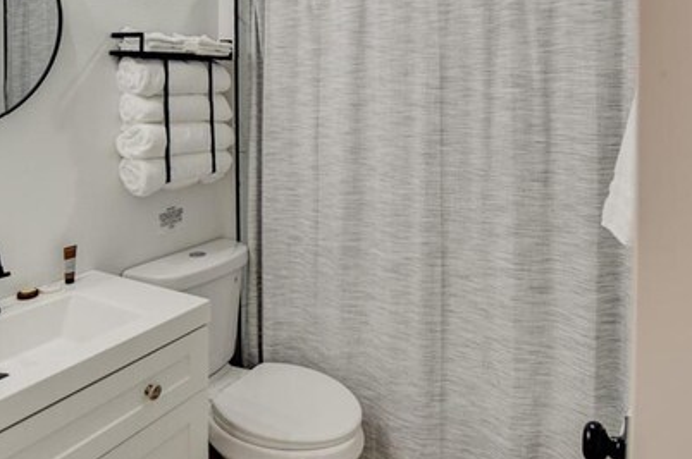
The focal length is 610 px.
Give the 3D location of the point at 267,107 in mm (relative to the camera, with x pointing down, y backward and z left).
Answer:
(-424, -2088, 275)

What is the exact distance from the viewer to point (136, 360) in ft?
4.30

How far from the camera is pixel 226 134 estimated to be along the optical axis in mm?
2085

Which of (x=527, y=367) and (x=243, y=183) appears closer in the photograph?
(x=527, y=367)

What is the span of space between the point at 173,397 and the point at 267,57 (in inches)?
46.6

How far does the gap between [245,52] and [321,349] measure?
42.7 inches

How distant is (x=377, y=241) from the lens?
1973mm

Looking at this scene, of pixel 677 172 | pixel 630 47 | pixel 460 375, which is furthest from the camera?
pixel 460 375

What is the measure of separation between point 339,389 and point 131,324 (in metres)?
0.78

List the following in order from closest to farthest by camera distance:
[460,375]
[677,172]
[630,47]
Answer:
[677,172]
[630,47]
[460,375]

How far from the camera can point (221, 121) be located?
206 cm

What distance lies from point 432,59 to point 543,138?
1.29 ft

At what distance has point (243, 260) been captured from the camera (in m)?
2.11

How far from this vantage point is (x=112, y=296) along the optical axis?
157cm

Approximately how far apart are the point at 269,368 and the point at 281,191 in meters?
0.60

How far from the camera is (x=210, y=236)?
7.33ft

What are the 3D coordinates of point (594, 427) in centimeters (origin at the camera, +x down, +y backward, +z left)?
(22, -72, -28)

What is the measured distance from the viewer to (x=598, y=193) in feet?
5.48

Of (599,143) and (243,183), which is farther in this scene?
(243,183)

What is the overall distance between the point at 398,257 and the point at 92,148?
0.99m

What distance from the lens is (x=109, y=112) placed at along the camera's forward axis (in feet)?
5.85

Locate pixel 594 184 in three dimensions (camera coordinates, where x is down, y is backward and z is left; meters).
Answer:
(-0.12, -1.67, -0.65)
